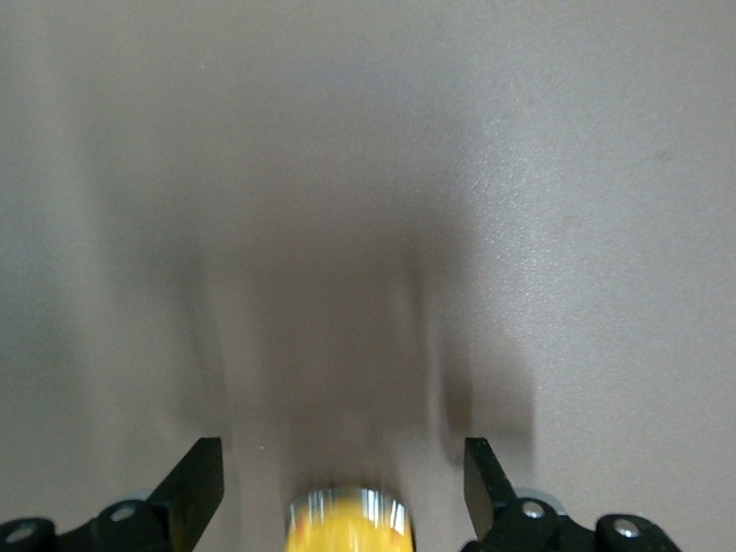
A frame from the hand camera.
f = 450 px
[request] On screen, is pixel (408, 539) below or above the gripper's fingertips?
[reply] below
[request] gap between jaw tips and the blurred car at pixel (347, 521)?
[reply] 2.4 cm
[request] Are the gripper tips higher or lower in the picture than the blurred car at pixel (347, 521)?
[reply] higher
